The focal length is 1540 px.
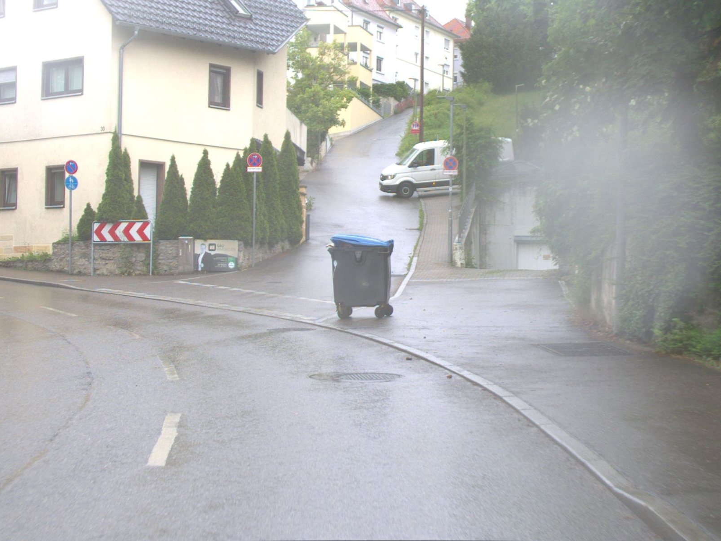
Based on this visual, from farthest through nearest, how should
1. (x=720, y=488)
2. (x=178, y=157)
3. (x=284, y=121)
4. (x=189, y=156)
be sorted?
(x=284, y=121), (x=178, y=157), (x=189, y=156), (x=720, y=488)

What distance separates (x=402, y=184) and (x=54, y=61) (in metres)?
23.1

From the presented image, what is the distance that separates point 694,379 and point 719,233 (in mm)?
3182

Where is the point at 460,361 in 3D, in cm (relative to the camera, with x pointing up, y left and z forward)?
(-106, -117, 1812)

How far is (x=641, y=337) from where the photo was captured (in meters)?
20.4

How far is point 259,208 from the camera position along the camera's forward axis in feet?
139

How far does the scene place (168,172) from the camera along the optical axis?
46073mm

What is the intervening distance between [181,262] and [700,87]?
961 inches

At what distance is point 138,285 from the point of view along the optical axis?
1490 inches

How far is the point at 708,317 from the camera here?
18.9 metres

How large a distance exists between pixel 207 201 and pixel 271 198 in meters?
2.03

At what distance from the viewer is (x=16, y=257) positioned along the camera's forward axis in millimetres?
47272

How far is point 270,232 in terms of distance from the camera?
42.7 meters

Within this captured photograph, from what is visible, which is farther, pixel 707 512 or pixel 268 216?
pixel 268 216

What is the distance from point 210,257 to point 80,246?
4404 mm

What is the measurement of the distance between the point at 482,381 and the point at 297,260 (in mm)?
27568

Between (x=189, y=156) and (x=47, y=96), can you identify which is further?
(x=47, y=96)

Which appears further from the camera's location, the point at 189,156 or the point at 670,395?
the point at 189,156

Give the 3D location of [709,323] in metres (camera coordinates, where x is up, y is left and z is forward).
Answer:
(-0.64, -4.27, 18.88)

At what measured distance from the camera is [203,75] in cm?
4688

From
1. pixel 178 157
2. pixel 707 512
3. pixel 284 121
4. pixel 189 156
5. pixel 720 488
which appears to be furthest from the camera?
pixel 284 121

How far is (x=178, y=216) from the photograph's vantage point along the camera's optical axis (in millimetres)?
42197

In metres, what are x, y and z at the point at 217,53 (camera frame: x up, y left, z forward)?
(6.58, 4.36, 47.28)
